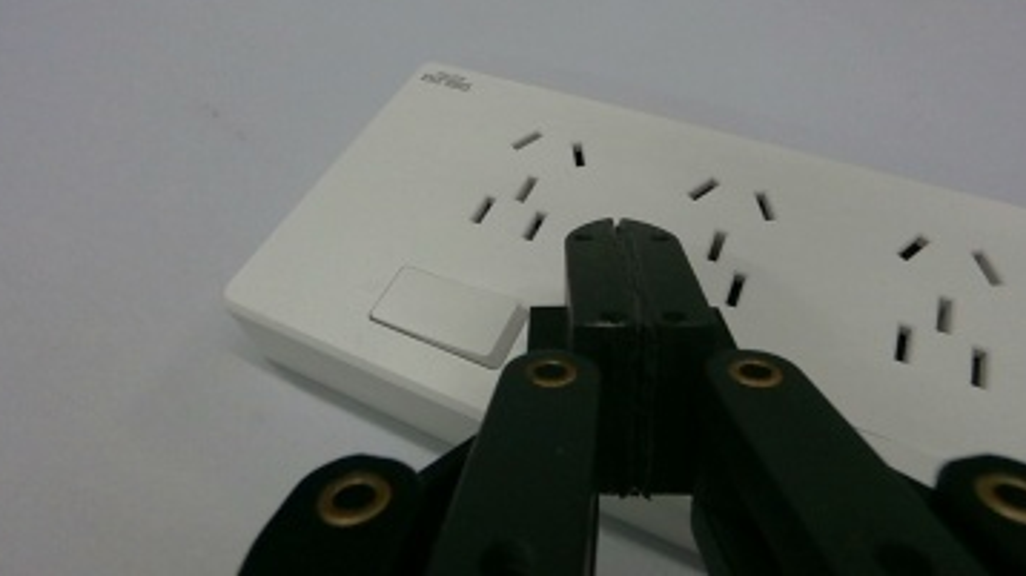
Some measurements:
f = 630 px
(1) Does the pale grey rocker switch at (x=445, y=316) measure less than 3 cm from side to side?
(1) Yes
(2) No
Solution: 1
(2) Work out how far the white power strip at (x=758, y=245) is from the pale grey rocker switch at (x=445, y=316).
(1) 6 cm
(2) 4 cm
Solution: 1
